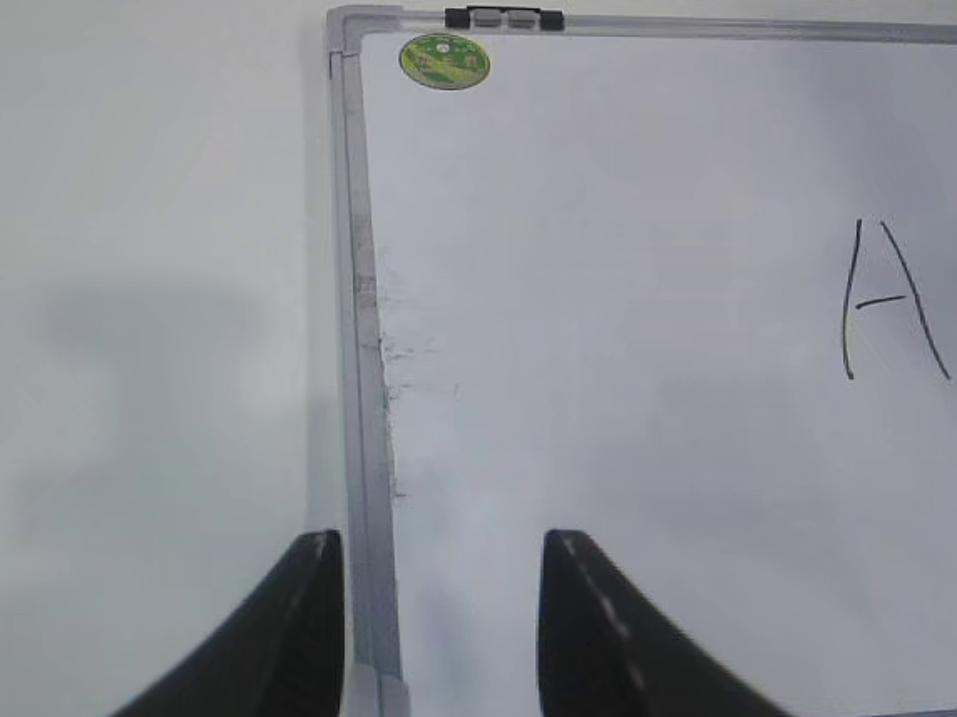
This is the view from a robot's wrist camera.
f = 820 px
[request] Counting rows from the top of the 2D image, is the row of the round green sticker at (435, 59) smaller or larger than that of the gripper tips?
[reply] smaller
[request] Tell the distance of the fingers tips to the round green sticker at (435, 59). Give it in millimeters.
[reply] 444
